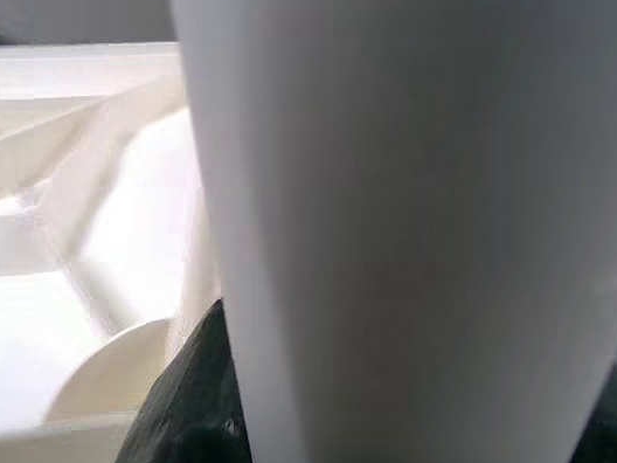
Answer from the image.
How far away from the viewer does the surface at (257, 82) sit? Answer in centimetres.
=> approx. 4.9 cm
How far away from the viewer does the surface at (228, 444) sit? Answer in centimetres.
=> approx. 5.8 cm
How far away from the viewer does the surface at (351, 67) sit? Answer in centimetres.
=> approx. 4.5 cm
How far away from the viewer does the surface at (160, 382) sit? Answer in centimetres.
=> approx. 6.7 cm
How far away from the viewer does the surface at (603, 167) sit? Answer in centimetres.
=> approx. 4.7 cm
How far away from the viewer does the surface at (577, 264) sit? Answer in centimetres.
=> approx. 5.1 cm
